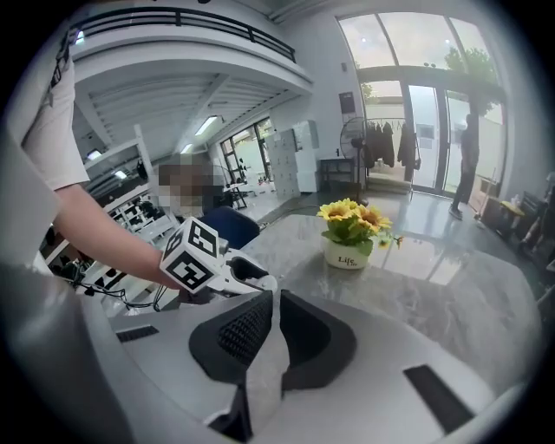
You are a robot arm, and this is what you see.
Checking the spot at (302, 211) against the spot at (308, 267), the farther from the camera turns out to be the spot at (302, 211).
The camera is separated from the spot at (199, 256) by one hundred forty-seven millimetres.
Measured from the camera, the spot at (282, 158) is three thousand one hundred seventy-six millimetres away.
